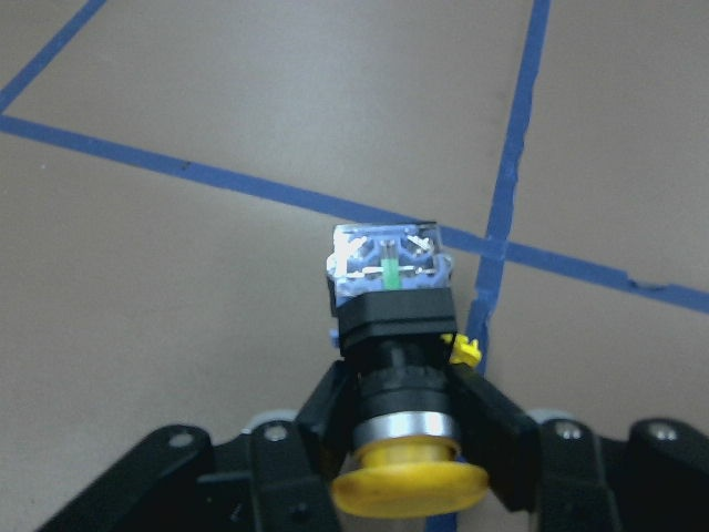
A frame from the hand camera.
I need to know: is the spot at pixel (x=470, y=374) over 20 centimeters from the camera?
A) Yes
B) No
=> B
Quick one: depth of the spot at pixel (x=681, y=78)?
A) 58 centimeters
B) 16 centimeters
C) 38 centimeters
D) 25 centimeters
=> D
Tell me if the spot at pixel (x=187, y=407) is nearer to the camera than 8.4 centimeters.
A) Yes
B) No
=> B
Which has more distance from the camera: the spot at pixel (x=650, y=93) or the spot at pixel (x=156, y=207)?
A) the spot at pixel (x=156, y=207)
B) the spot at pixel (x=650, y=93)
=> B
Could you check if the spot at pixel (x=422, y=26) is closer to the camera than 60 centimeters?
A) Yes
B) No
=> A
